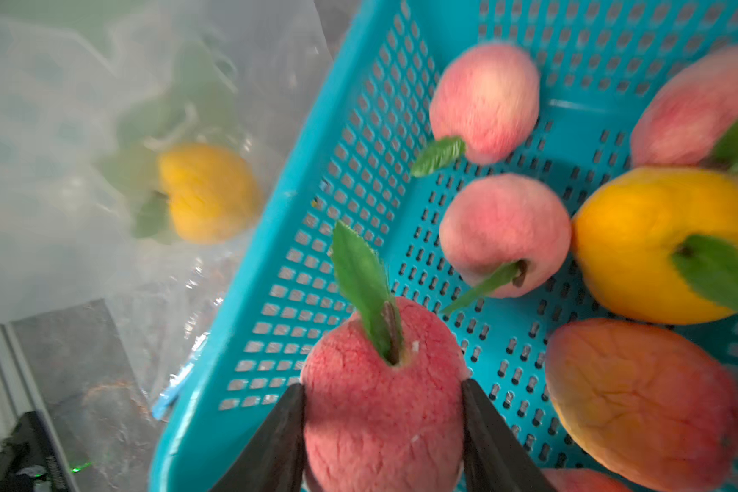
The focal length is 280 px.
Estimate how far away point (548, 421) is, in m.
0.177
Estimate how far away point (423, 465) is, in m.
0.076
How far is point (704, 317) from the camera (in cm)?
13.3
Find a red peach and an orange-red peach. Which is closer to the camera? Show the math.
Red peach: pixel (485, 104), depth ≈ 17.4 cm
Orange-red peach: pixel (646, 397), depth ≈ 11.6 cm
Compare the depths: 11.6 < 17.4
Answer: orange-red peach
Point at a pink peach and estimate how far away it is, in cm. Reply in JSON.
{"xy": [504, 223], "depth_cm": 14.6}
